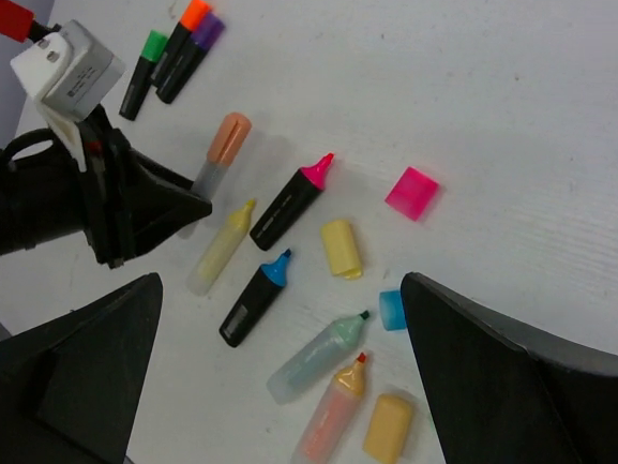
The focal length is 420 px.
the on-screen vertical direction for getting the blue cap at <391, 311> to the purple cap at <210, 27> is up
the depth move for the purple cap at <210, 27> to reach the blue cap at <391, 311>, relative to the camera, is closer
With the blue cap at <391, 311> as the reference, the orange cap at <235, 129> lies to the left in the picture.
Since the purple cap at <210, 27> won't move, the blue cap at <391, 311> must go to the left in the image to meet it.
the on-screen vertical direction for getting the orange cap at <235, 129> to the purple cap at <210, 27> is up
